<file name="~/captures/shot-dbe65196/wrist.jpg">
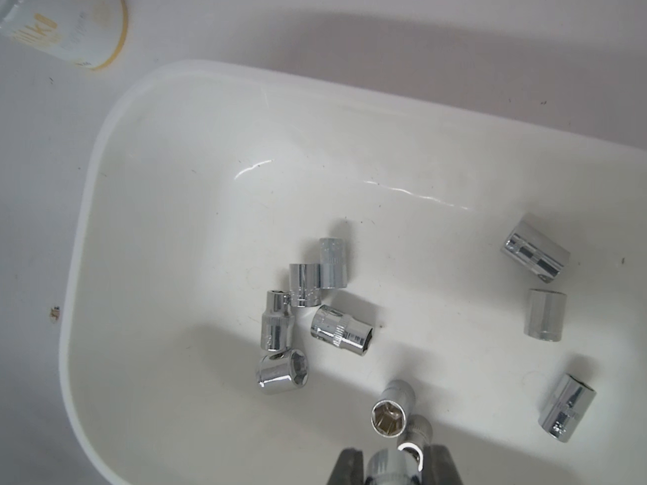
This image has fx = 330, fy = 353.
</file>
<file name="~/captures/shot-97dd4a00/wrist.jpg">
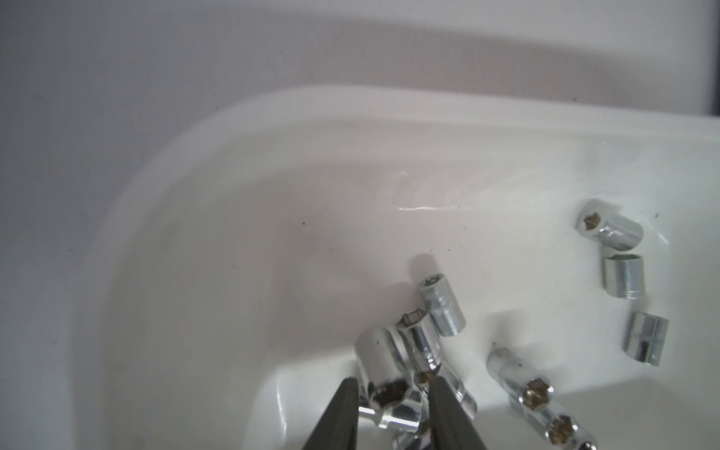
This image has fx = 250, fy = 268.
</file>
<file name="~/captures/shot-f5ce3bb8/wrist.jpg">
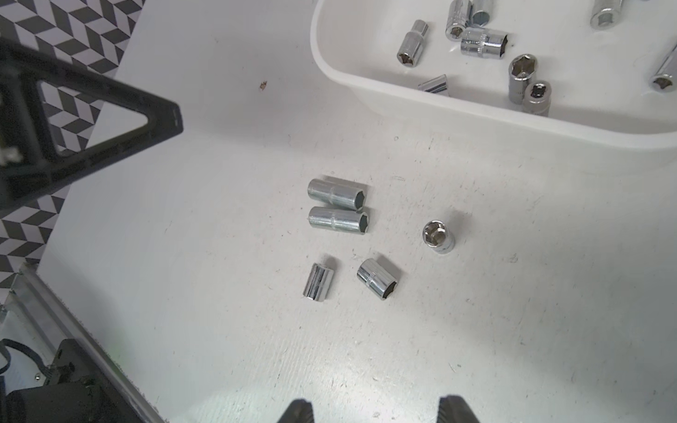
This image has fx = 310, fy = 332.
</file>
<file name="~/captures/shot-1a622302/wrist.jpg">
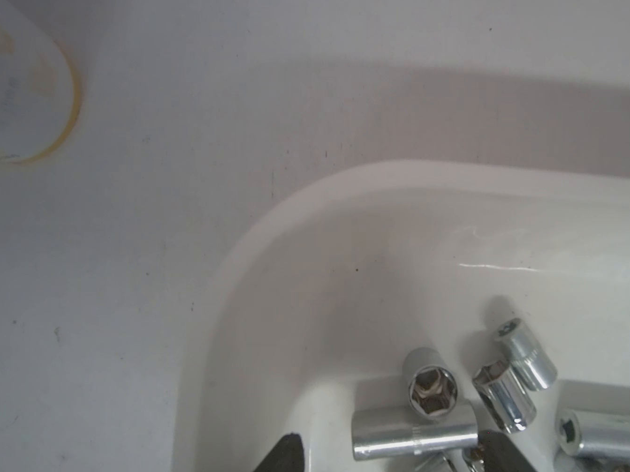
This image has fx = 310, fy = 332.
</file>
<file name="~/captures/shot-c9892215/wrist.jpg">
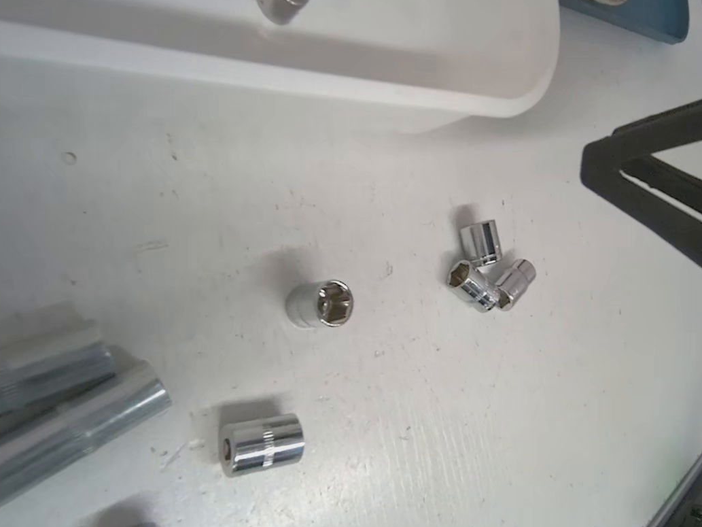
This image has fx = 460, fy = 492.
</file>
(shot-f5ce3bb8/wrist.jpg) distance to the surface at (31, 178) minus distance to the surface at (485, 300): -5.4cm
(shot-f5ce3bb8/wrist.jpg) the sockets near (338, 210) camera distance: 24.2cm
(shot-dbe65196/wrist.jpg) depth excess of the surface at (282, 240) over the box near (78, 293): 3.5cm
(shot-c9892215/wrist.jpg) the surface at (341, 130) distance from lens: 19.7cm
